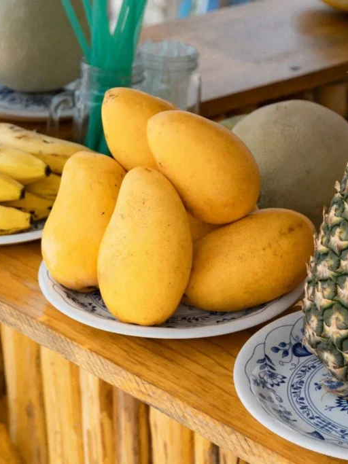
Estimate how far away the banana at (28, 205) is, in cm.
154.6
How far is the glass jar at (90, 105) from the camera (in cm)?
161.7
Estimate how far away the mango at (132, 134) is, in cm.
138.5
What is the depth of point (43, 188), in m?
1.56
